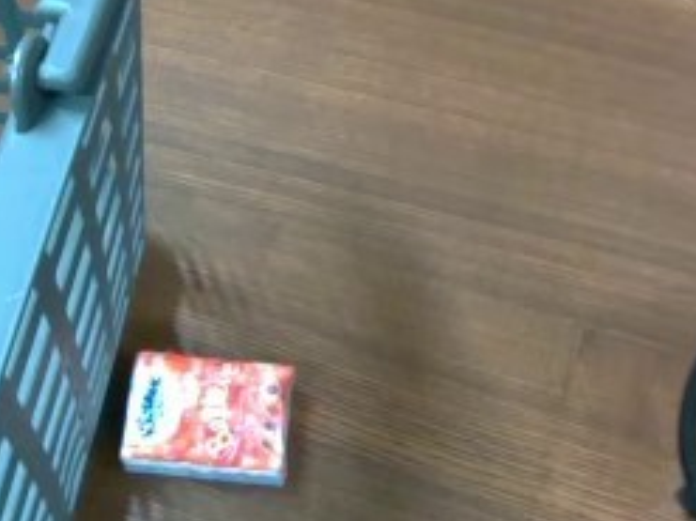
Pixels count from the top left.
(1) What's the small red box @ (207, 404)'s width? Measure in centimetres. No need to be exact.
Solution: 7
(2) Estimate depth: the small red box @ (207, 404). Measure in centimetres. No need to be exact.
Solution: 41
